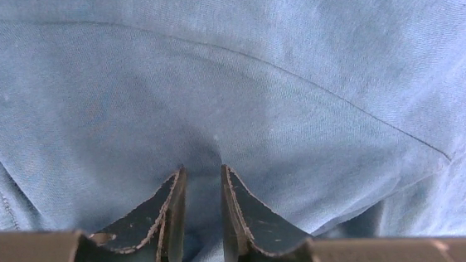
**Question:** Fingertips to the cloth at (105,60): how far? Roughly is fine.
**Answer:** 64 millimeters

